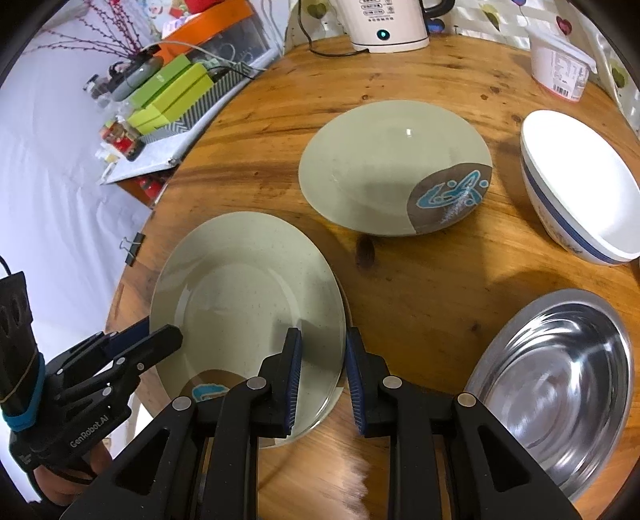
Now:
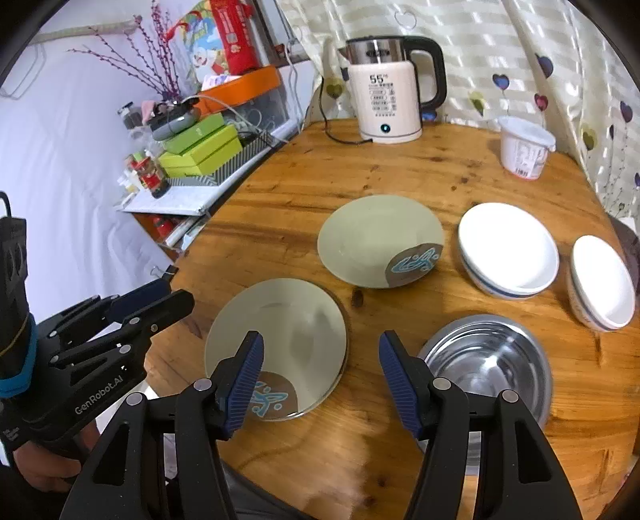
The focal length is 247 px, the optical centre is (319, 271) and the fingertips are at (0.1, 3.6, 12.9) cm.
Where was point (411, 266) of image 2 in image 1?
[447, 199]
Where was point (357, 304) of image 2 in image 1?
[366, 262]
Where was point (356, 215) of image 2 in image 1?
[354, 128]
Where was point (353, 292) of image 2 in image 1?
[358, 242]
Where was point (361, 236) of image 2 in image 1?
[364, 156]
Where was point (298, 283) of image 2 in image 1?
[271, 237]
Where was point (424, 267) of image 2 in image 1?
[468, 200]
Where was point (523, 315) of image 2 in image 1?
[596, 281]
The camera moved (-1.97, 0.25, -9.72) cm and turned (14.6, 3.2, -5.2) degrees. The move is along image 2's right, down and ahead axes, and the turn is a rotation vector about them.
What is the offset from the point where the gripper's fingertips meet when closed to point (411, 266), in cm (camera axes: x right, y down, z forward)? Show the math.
Same point in image 1: (447, 199)
Lens distortion: too large to triangulate
Depth: about 24.5 cm
Right of the camera: about 9.6 cm
Down from the camera: about -0.5 cm
From the fingertips = (right, down, depth) - fingertips = (9.6, -0.5, 24.5) - (0.1, 3.6, 12.9) = (9.5, -4.1, 11.6) cm
Between the fingers? no
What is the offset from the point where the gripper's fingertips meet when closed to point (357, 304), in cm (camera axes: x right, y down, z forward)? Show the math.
Same point in image 1: (366, 262)
Lens distortion: small
Corrected for the turn = (366, 262) rotated by (-14.6, -3.2, 5.2) degrees = (351, 329)
Disparity in y = 329 - 304 = 25 px
Pixels from centre = 329 - 271 = 58 px
Depth = (focal length * move down - pixels from centre * move ahead) / disparity = (247 * 0.25 - 58 * (-9.72)) / 25 = (61.75 - (-563.76)) / 25 = 625.51 / 25 = 25.0 cm
Right of the camera = (x - centre x) * depth / focal length = (357 - 319) * 25.0 / 247 = 3.8 cm
Down from the camera = (y - centre y) * depth / focal length = (304 - 271) * 25.0 / 247 = 3.3 cm
From the fingertips = (right, down, depth) - fingertips = (3.8, 3.3, 25.0) - (0.1, 3.6, 12.9) = (3.7, -0.3, 12.1) cm
Between the fingers? no
